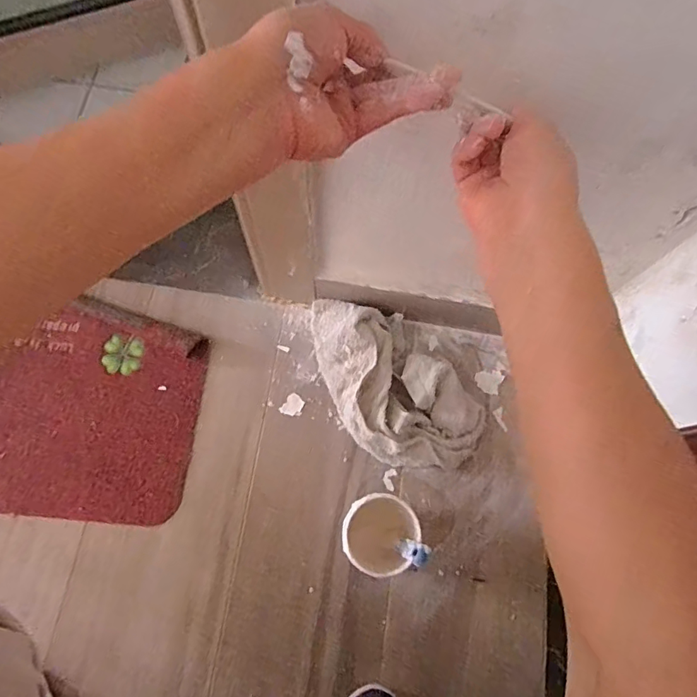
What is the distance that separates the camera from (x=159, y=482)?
2.127 ft

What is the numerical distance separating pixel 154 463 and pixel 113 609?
17.9 cm

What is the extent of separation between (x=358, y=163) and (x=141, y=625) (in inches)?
23.94

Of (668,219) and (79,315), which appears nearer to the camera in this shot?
(668,219)

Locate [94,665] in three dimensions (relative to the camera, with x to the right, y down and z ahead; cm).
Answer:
(-30.0, 37.5, 56.9)

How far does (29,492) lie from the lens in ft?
2.09

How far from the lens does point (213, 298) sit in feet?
2.40

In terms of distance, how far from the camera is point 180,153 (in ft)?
0.76

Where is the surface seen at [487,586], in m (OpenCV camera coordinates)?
(0.180, 0.307, 0.623)

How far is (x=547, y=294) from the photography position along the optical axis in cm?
26.2

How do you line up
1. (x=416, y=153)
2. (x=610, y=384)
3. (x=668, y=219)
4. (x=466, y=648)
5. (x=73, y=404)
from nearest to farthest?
1. (x=610, y=384)
2. (x=668, y=219)
3. (x=416, y=153)
4. (x=466, y=648)
5. (x=73, y=404)

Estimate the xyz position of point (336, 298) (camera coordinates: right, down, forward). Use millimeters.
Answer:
(-17, -70, 681)

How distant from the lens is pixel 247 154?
9.74 inches

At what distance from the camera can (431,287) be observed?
0.63 meters

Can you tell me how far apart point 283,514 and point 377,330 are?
0.28m

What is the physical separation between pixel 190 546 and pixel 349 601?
0.21 meters

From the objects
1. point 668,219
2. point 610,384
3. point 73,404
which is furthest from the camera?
point 73,404

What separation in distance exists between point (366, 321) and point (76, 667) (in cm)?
54.5

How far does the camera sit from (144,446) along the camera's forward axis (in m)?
0.66

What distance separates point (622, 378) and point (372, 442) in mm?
427

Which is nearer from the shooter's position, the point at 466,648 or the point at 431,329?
the point at 466,648

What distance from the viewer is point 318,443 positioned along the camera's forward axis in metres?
0.67

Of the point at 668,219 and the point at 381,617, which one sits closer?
the point at 668,219
